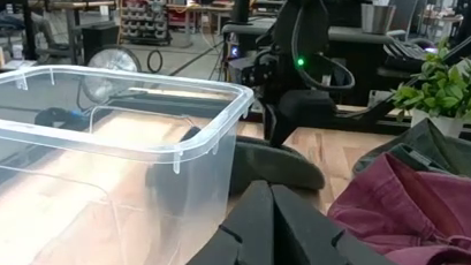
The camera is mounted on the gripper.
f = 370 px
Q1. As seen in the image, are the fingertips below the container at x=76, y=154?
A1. Yes

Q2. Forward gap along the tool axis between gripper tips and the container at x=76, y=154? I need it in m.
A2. About 0.125 meters

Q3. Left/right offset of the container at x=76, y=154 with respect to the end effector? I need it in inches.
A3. Left 4.6 inches

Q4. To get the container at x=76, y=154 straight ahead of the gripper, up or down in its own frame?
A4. Down

